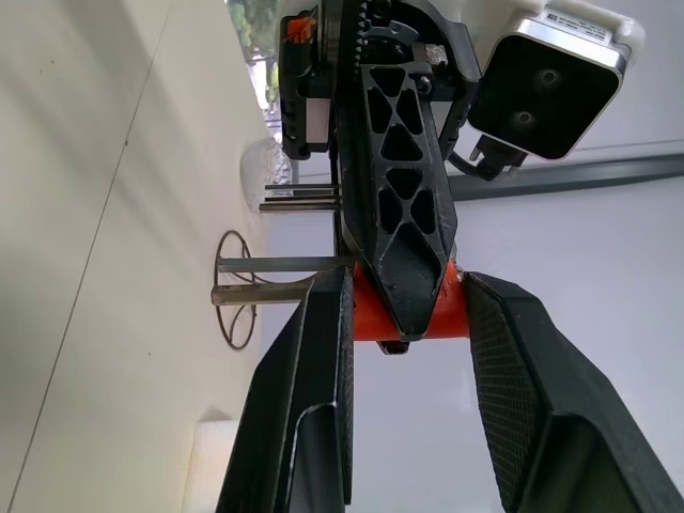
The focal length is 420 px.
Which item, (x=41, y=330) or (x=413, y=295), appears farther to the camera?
(x=41, y=330)

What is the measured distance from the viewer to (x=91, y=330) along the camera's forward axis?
0.887ft

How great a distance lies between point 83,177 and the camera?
0.278 m

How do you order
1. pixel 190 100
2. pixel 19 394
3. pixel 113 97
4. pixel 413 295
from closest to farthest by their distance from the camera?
pixel 413 295
pixel 19 394
pixel 113 97
pixel 190 100

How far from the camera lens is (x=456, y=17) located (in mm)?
130

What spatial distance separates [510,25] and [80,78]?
0.931 ft

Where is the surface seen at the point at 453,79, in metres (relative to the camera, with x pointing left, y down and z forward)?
(-0.034, -0.051, 0.120)

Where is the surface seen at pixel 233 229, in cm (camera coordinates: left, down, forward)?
(13.4, -3.6, 54.9)

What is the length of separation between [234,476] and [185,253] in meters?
0.385

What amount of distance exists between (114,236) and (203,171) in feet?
0.609

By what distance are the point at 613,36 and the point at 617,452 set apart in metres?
0.125

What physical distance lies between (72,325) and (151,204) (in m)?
0.136

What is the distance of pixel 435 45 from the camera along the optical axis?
4.71 inches

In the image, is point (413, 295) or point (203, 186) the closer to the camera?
point (413, 295)

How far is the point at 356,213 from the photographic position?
3.97 inches

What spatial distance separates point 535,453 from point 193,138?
462 millimetres

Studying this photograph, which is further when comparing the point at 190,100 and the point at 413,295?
the point at 190,100

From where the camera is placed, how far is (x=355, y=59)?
11.3 cm

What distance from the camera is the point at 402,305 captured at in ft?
0.298

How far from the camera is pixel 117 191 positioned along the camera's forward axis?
0.313 meters

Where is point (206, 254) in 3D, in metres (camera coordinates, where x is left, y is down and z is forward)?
(0.143, -0.002, 0.463)

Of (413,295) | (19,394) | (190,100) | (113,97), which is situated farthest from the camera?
(190,100)

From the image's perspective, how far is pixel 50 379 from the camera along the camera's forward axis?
232mm
